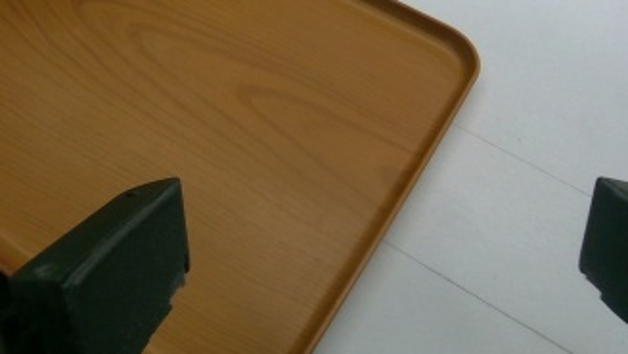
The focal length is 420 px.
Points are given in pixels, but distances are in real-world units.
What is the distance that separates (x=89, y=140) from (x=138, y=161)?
0.031 meters

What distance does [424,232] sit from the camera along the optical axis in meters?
0.220

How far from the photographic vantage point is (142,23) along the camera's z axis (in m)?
0.277

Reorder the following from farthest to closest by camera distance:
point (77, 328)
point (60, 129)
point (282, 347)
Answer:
point (60, 129), point (282, 347), point (77, 328)

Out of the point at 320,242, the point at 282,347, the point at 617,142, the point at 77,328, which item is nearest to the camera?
the point at 77,328

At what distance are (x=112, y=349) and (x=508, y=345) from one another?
7.37 inches

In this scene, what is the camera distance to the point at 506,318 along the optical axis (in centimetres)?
20.1

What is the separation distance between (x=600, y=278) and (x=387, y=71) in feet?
0.680

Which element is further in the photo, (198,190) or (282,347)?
(198,190)

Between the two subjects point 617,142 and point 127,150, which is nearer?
point 127,150

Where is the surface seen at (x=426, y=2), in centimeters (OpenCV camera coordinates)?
(8.6, -13.3, 30.9)

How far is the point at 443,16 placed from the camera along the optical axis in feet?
0.995

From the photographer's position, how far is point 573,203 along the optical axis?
23.5 centimetres

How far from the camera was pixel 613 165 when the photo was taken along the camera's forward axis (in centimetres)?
25.0

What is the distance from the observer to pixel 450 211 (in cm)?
22.8

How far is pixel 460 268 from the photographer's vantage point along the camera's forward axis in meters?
0.212

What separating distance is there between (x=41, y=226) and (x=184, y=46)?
0.132 metres

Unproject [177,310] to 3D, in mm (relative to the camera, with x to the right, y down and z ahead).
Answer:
(-62, 61, 195)

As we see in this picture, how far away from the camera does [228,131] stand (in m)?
0.242

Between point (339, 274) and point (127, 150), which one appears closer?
point (339, 274)

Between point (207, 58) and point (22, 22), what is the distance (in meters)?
0.119

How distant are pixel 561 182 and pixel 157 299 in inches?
9.49

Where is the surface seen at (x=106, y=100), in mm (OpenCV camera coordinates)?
(-119, -44, 247)
